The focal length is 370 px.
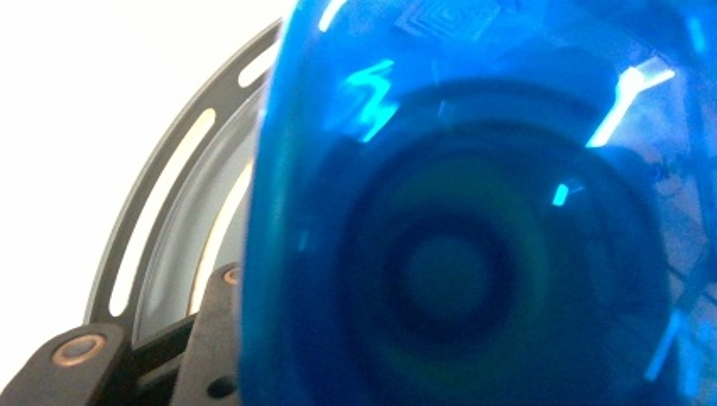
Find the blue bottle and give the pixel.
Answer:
(472, 229)

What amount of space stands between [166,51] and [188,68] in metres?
0.02

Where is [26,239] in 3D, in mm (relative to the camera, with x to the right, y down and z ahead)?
(-187, 20, 205)

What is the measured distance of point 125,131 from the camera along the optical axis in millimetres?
220

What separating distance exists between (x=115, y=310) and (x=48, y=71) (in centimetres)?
16.6

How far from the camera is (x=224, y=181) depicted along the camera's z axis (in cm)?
20.9

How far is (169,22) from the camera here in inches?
9.34

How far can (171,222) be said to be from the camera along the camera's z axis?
0.661 ft

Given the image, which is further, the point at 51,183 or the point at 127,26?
the point at 127,26

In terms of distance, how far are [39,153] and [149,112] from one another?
0.07 m

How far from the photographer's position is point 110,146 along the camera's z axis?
218 millimetres

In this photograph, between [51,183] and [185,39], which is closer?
[51,183]

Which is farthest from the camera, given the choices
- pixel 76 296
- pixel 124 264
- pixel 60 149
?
pixel 60 149

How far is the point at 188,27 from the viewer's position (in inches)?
9.30

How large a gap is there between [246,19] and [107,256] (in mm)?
166

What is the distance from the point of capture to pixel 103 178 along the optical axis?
0.699 feet

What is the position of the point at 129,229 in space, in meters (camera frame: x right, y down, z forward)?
(-0.108, 0.012, 0.173)

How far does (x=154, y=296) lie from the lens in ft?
0.63
